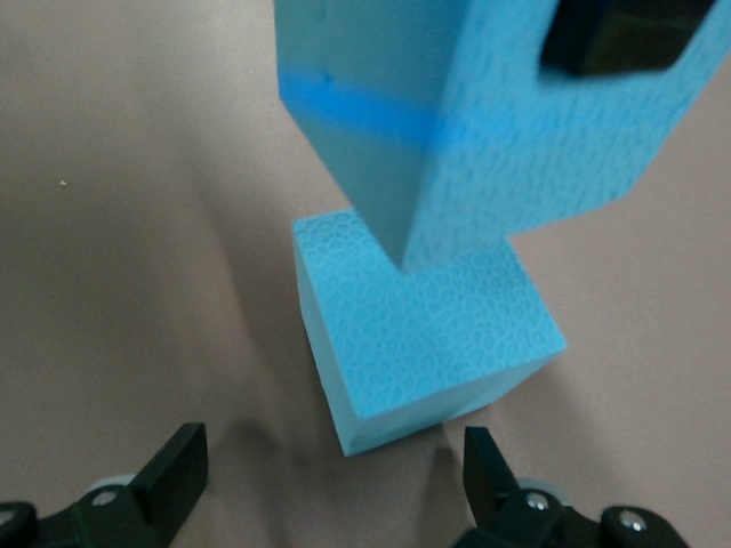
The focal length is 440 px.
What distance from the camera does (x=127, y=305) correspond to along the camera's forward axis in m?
0.172

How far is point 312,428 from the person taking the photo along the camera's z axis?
158mm

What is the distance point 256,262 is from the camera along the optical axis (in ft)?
0.613

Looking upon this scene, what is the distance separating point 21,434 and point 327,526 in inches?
4.22

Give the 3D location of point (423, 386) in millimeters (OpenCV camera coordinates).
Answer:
(13, 27, 108)

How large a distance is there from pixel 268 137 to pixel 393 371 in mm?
156

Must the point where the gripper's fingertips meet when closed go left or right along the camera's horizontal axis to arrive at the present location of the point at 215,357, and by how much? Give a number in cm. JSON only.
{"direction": "left", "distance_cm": 4.7}

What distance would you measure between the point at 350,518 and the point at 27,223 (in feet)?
0.575

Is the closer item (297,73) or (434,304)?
(297,73)

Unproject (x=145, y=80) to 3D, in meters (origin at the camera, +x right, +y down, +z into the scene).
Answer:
(-0.117, -0.103, 0.230)

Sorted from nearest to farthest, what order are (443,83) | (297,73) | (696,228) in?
(443,83) → (297,73) → (696,228)

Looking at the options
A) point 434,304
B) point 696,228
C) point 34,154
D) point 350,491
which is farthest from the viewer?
point 696,228

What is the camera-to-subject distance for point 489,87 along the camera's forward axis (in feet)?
0.179

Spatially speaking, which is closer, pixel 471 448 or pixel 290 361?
pixel 471 448

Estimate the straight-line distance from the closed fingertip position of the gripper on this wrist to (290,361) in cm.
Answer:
3.3

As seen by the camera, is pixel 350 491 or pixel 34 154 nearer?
pixel 350 491

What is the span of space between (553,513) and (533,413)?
2.86 inches

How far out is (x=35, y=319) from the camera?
16.5 cm

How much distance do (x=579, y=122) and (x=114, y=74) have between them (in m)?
0.247

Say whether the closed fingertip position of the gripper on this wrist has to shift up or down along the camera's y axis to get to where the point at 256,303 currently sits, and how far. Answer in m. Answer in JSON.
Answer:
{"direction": "up", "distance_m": 0.049}

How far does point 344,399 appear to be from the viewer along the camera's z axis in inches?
4.49

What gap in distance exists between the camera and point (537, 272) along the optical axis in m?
0.200

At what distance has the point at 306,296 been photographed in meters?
0.137

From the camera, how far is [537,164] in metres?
0.067

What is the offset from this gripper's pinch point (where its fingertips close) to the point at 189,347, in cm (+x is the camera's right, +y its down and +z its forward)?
(-5.7, -3.3, 0.3)

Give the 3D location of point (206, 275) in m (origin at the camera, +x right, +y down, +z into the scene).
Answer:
(-0.067, 0.000, 0.182)

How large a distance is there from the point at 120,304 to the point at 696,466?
0.754ft
